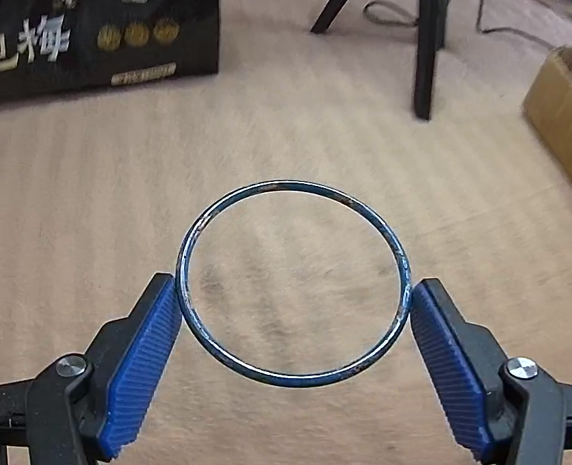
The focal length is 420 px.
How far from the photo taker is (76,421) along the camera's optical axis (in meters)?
0.067

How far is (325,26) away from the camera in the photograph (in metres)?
0.340

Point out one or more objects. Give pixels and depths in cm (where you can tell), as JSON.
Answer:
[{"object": "black snack bag", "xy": [66, 18], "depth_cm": 22.2}, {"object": "black tripod", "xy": [428, 18], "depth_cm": 25.1}, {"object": "thin blue bangle", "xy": [387, 236]}]

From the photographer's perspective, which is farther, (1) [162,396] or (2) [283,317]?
(2) [283,317]

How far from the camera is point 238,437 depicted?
0.157 metres

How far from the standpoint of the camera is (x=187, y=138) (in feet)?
0.818

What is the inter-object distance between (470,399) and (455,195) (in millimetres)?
186

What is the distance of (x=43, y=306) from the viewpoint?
17.8 cm

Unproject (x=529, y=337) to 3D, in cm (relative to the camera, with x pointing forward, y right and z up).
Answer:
(18.8, 12.4, -5.8)

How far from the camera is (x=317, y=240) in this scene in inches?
8.45

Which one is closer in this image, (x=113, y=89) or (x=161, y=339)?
(x=161, y=339)

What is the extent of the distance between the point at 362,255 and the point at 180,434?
122 millimetres

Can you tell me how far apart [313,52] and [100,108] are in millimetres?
172

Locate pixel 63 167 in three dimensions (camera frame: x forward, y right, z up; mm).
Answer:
(227, -135, 35)

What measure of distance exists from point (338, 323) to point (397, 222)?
0.069 m

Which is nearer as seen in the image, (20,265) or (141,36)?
(20,265)

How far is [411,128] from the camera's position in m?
0.274

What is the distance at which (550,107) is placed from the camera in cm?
25.6
